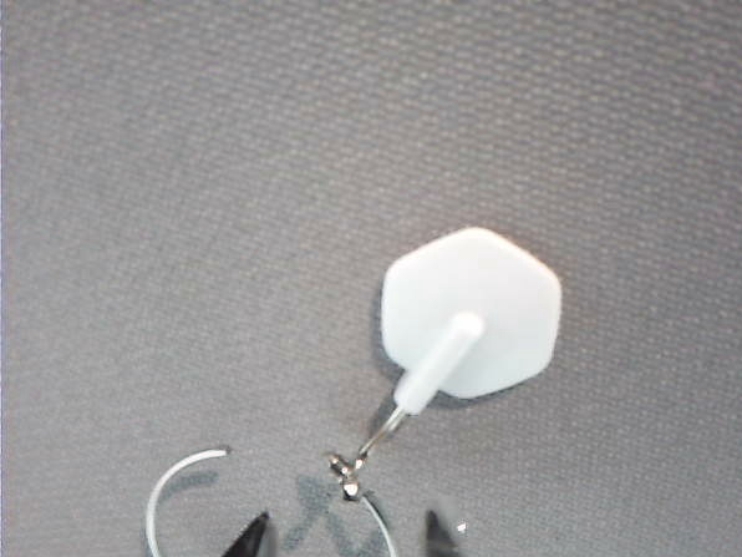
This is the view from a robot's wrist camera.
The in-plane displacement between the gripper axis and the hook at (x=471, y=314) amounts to 20 mm to the right and 29 mm up.
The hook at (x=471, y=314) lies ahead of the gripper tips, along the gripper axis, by 18 mm.
